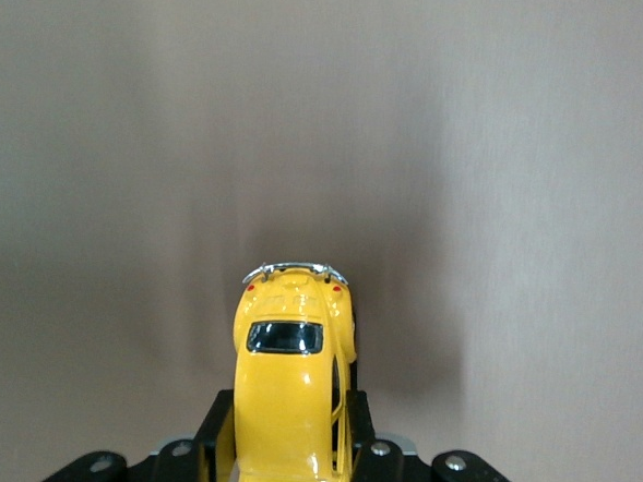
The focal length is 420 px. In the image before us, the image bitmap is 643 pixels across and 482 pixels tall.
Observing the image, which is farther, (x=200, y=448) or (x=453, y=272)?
(x=453, y=272)

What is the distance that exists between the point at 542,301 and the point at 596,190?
0.143ft

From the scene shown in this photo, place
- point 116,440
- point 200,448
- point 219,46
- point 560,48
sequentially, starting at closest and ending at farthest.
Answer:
point 200,448, point 560,48, point 219,46, point 116,440

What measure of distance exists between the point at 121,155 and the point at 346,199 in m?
0.098

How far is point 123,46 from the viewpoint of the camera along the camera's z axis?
0.176 m

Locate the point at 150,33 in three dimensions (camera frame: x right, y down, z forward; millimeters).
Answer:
(-70, -85, 174)

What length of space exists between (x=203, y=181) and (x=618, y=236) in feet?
0.516

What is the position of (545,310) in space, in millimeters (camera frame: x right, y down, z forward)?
(83, 26, 155)

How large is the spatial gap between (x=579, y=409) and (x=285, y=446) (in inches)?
4.34

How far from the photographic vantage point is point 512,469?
0.161 m

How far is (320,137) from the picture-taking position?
165 mm

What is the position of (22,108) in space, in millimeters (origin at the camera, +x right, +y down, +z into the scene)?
(-133, -59, 187)

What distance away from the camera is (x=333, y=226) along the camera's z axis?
0.546 feet

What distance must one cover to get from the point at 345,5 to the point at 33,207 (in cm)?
16.0

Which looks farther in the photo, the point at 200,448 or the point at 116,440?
the point at 116,440

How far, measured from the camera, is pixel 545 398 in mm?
158

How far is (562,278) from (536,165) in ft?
0.139

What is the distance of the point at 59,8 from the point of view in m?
0.180

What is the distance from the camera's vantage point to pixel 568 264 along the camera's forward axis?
0.502 feet

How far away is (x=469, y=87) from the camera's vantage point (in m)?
0.155

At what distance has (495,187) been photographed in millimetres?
156

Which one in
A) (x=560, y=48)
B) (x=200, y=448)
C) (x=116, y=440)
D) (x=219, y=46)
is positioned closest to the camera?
(x=200, y=448)

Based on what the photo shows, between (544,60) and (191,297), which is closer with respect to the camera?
(544,60)
